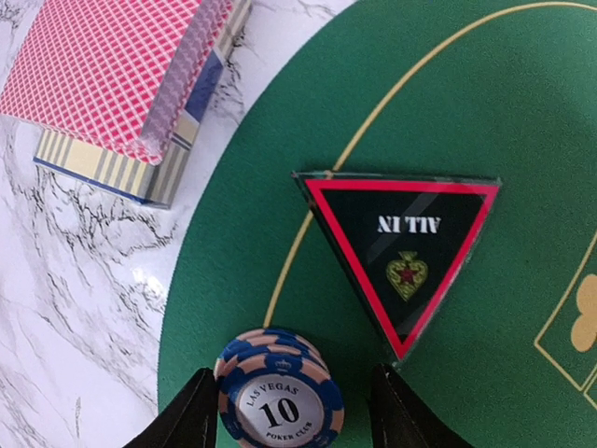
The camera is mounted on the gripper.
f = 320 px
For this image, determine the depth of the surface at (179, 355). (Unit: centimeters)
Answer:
10.6 centimeters, roughly.
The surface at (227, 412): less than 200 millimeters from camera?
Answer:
yes
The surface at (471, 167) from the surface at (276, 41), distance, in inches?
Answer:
Straight line: 3.3 inches.
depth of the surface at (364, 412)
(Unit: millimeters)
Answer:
The camera is 96 millimeters from the surface at (364, 412).
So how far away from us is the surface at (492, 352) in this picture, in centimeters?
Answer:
Looks like 9.1 centimeters.
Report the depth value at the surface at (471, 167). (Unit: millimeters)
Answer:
Approximately 97 millimeters.
